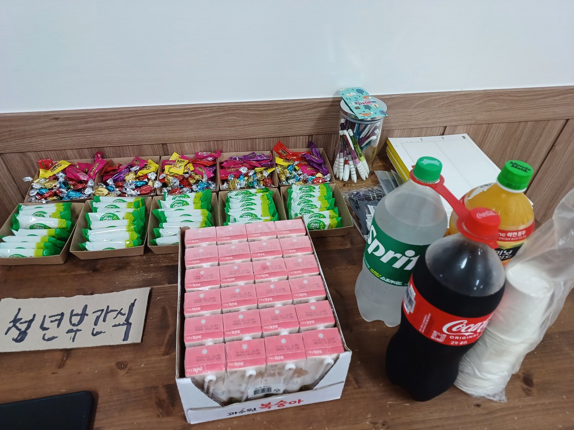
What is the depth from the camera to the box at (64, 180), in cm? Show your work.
Edges: (22, 179), (103, 168)
Physical span parallel to the image plane ≈ 17.8 cm
Apparent span = sqrt((103 - 22)^2 + (179 - 168)^2) = 82 px
Focal length ≈ 380 px
Distance from the camera = focal length * physical span / apparent span = 380 * 17.8 / 82 = 82.5 cm
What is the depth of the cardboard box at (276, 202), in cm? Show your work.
Edges: (218, 209), (283, 203)
Physical span parallel to the image plane ≈ 13.5 cm
Apparent span = sqrt((283 - 218)^2 + (209 - 203)^2) = 65 px
Distance from the camera = focal length * physical span / apparent span = 380 * 13.5 / 65 = 78.9 cm
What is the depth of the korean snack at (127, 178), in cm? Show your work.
Edges: (97, 185), (161, 185)
Physical span parallel to the image plane ≈ 14.2 cm
Apparent span = 161 - 97 = 64 px
Distance from the camera = focal length * physical span / apparent span = 380 * 14.2 / 64 = 84.3 cm
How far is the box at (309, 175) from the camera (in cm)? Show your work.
Edges: (276, 170), (326, 166)
Physical span parallel to the image plane ≈ 12.1 cm
Apparent span = sqrt((326 - 276)^2 + (170 - 166)^2) = 50 px
Distance from the camera = focal length * physical span / apparent span = 380 * 12.1 / 50 = 92.0 cm
